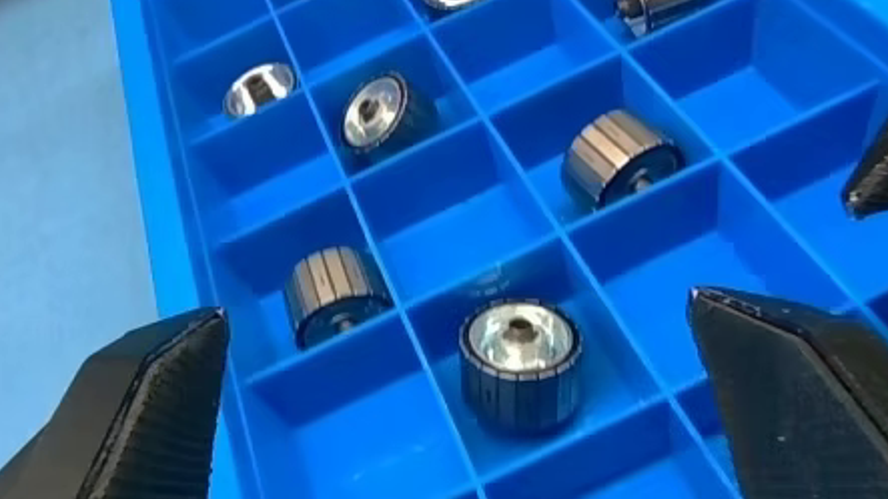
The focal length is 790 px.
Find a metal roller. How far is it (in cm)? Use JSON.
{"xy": [333, 291], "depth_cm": 25.0}
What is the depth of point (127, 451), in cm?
7.0
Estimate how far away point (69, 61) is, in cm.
45.9
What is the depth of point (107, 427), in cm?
7.1
